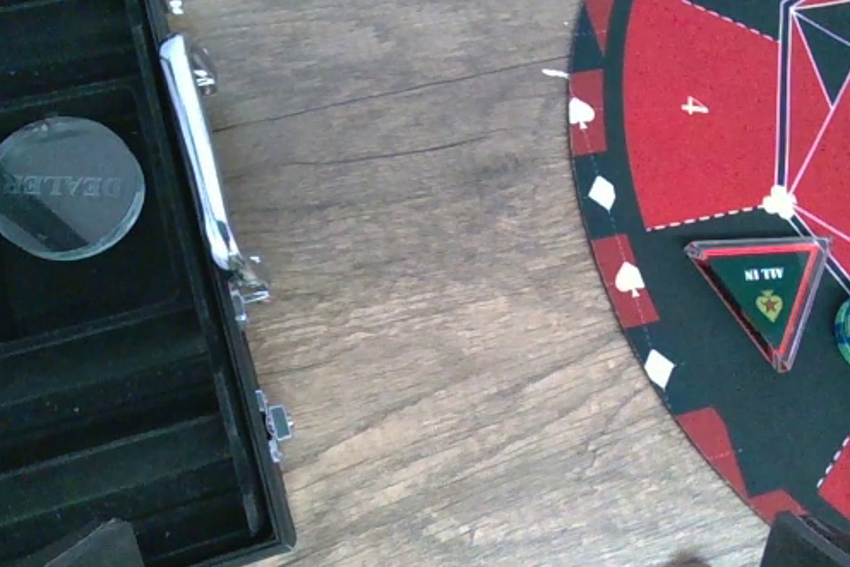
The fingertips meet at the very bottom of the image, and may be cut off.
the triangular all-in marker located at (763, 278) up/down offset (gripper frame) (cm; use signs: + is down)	4.2
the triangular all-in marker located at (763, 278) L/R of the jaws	right
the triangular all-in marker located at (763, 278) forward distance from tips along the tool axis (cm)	21.2
